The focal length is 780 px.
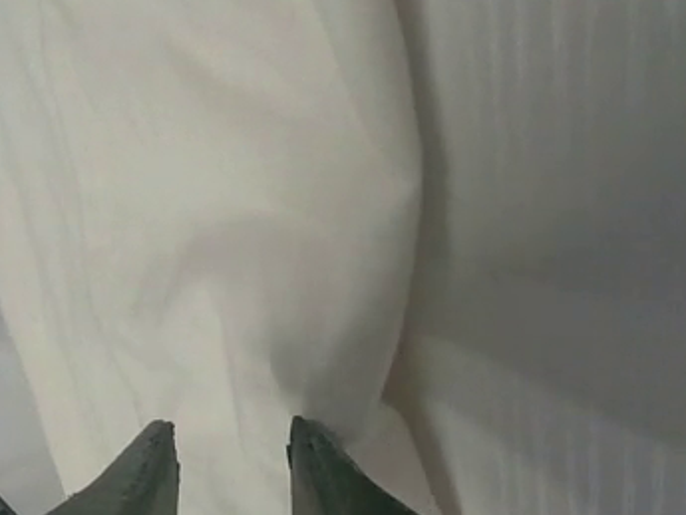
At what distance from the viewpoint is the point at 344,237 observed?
0.149 m

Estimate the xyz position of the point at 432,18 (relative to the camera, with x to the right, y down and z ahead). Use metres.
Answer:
(0.013, -0.037, 0.128)

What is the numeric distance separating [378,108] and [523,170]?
0.090ft

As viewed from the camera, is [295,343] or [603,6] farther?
[295,343]

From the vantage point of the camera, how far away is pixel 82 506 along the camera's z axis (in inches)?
3.63

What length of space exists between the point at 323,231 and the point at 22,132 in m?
0.136

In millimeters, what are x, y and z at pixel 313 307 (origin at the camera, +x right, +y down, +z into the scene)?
(-6, 10, 162)

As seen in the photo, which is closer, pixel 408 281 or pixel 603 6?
pixel 603 6

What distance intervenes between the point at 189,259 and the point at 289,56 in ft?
0.206

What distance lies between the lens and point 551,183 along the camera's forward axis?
0.400ft

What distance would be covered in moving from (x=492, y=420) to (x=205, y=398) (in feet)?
0.287

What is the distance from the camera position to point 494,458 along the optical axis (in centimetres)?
14.8

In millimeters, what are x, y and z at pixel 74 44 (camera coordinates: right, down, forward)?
(-67, -53, 194)

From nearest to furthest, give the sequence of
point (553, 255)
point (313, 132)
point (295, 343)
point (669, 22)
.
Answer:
point (669, 22) → point (553, 255) → point (313, 132) → point (295, 343)

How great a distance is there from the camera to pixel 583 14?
111mm

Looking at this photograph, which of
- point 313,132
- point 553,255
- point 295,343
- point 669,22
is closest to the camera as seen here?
point 669,22

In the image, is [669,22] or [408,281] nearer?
[669,22]

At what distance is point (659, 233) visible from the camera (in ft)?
0.369

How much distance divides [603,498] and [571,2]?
7.8 cm

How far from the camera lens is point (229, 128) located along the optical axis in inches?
6.35

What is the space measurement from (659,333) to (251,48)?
0.284 feet

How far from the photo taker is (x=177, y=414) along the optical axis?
22.1 cm

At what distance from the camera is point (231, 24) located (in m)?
0.151
